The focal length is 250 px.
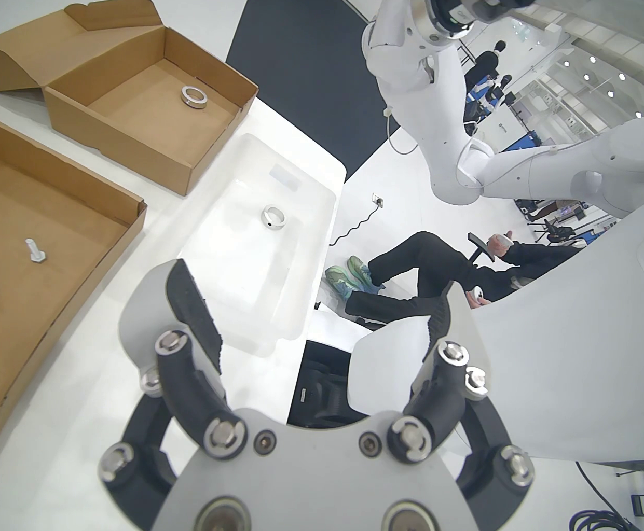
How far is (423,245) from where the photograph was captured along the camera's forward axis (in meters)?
1.254

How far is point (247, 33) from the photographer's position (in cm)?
92.1

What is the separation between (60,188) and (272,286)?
32.1 cm

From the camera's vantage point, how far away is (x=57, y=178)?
285 mm

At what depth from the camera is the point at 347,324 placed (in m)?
0.951

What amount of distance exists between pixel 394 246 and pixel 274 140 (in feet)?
5.425

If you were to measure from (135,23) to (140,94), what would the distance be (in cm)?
17.9

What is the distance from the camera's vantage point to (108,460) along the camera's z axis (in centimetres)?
5.9

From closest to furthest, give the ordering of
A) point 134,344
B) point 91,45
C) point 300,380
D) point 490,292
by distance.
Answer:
point 134,344
point 91,45
point 300,380
point 490,292

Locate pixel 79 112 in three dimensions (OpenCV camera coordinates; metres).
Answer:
(-0.322, -0.204, 0.299)

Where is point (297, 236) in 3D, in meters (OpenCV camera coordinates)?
(-0.051, -0.060, 0.510)

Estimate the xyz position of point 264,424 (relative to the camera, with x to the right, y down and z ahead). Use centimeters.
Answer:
(-1.4, 4.0, 6.0)

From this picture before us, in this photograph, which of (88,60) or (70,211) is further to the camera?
(88,60)

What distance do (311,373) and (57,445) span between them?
737mm

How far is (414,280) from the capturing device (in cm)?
196.9

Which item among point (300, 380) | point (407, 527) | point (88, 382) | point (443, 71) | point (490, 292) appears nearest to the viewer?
point (407, 527)

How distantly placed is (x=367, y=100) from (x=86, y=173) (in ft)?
3.439

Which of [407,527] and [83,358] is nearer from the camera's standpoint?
[407,527]

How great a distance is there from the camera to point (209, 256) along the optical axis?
0.389 meters

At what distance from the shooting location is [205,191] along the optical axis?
43.0 centimetres

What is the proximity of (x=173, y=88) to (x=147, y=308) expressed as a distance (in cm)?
60.4

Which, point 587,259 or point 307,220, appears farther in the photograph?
point 307,220

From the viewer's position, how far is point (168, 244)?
35.8 centimetres
